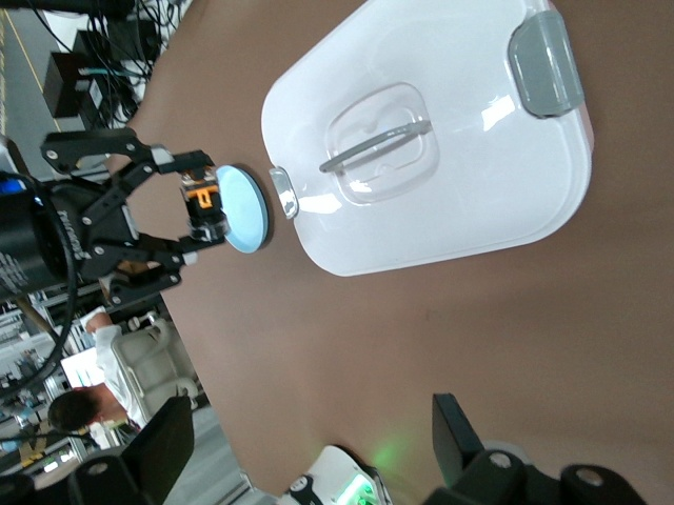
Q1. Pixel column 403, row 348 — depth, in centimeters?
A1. 67.2 centimeters.

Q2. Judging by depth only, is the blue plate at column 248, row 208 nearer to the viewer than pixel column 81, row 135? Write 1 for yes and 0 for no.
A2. 0

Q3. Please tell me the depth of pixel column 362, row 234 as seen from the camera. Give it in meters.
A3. 0.443 meters.

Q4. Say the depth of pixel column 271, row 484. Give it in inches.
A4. 49.5 inches.

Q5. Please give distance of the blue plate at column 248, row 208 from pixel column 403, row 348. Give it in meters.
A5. 0.418 meters.

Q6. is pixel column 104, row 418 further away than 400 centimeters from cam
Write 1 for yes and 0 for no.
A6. 0

